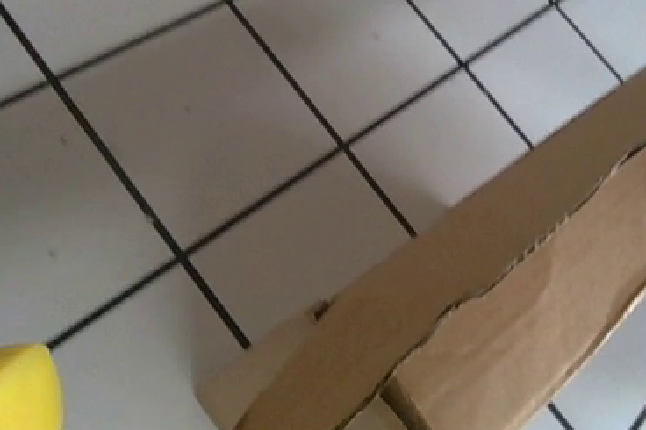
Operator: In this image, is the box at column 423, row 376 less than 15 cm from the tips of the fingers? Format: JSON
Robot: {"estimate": true}
